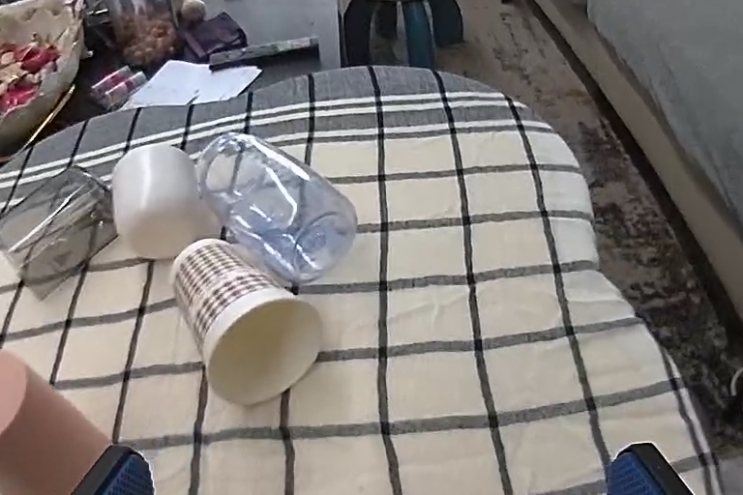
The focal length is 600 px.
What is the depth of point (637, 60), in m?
0.903
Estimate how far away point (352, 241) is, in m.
0.405
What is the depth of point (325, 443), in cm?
33.4
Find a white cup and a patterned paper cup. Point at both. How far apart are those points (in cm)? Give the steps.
White cup: at (163, 213), depth ~ 39.8 cm
Patterned paper cup: at (260, 335), depth ~ 32.7 cm
Offset in the image plane ~ 11.6 cm
Depth offset = 39.8 - 32.7 = 7.1 cm
Total distance = sqrt(offset in the image plane**2 + depth offset**2) = sqrt(11.6**2 + 7.1**2) = 13.6 cm
